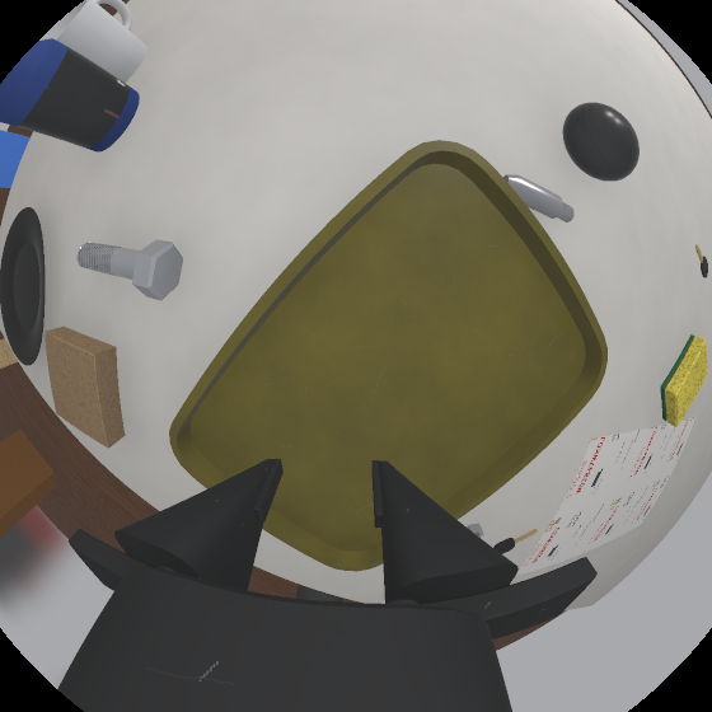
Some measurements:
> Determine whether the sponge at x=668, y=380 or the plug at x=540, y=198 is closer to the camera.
plug
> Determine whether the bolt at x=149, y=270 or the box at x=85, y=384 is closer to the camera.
bolt
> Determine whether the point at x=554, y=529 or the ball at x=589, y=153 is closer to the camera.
ball at x=589, y=153
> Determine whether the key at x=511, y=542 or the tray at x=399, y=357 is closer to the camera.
tray
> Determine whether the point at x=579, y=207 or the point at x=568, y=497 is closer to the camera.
point at x=579, y=207
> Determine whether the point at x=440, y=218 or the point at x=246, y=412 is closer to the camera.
point at x=440, y=218
